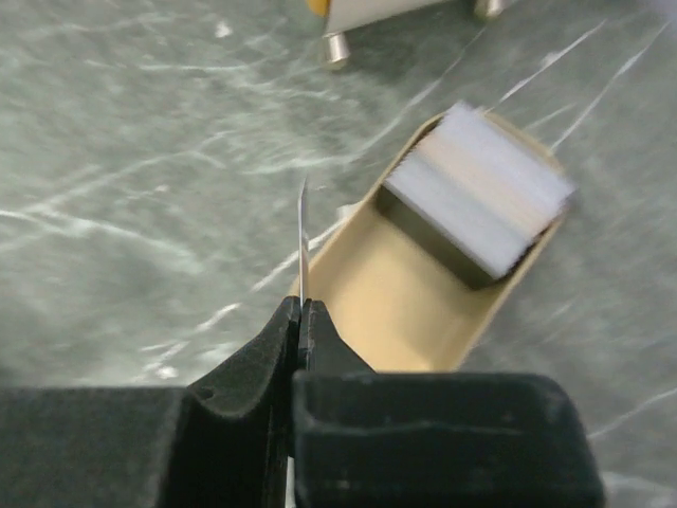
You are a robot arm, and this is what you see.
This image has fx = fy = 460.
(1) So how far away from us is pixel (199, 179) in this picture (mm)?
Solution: 326
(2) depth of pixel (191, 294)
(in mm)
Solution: 308
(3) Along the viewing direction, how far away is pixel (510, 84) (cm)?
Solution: 34.4
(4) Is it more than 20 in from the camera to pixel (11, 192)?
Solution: no
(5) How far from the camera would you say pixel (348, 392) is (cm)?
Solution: 3.3
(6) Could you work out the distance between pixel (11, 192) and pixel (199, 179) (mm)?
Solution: 139
